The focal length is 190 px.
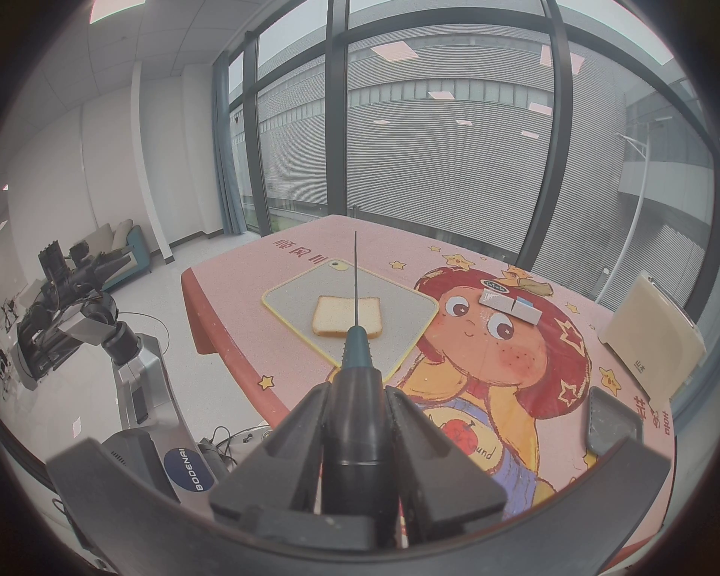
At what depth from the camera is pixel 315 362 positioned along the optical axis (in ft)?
0.753

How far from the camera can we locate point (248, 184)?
229.8cm

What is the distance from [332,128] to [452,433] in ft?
5.788

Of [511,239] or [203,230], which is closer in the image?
[511,239]

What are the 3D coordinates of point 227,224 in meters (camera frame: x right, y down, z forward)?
(-2.028, -0.968, 2.568)

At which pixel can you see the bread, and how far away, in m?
(346, 315), 0.285 m

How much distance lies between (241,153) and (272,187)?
0.802 m

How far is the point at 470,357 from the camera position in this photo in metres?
0.235

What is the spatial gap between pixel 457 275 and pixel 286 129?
220.2cm

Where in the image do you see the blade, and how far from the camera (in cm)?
(356,282), 36.1 cm

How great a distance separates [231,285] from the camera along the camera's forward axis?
35.9cm

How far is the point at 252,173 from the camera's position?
206.2cm

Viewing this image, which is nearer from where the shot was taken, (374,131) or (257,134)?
(374,131)

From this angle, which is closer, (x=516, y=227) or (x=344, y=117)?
(x=516, y=227)

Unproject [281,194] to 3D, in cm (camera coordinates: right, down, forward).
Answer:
(-92.1, -111.3, 208.7)

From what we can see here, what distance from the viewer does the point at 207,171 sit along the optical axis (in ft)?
6.968

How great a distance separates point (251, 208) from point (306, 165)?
138.8 centimetres

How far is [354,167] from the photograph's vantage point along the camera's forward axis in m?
1.429

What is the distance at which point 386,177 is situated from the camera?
1.315 m
